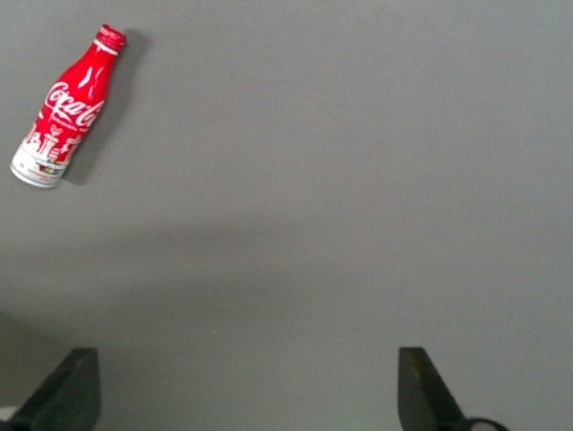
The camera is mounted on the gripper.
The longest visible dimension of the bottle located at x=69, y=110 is 19.3 cm.
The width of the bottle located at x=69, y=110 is 5.4 cm.
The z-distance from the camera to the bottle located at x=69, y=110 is 52.4 cm.
